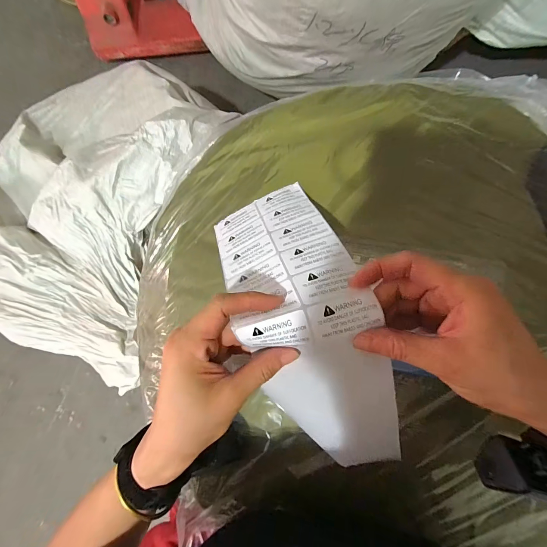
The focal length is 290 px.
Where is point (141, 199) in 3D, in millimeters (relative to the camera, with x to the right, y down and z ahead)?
(-249, -140, 554)

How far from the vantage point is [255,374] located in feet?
0.688

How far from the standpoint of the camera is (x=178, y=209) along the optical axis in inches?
13.82

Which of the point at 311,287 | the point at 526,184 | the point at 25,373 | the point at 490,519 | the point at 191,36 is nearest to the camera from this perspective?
the point at 311,287

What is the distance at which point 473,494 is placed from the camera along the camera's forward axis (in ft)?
0.881

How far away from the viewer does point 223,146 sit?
1.140 feet

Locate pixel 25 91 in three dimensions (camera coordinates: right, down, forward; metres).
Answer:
(-1.002, -0.737, 1.186)

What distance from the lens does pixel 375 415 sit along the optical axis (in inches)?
8.84

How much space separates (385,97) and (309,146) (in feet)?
0.341

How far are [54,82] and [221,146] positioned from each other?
134.2cm

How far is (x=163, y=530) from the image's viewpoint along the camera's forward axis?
0.358 metres

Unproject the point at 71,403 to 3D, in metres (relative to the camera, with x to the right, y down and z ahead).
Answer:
(-0.552, 0.355, 0.801)

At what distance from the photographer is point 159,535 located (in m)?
0.359

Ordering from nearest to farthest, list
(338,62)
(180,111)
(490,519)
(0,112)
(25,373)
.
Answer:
(490,519) < (180,111) < (338,62) < (25,373) < (0,112)

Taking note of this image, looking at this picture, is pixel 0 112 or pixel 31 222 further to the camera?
pixel 0 112

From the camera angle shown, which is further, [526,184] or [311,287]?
[526,184]

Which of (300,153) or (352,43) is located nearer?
(300,153)

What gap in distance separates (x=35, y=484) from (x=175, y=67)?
1.278 m

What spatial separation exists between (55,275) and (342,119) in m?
0.647

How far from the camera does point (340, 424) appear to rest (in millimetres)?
235

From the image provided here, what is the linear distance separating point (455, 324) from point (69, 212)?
649 millimetres

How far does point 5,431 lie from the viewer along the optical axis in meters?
0.814

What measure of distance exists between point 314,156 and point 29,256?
63.5 centimetres
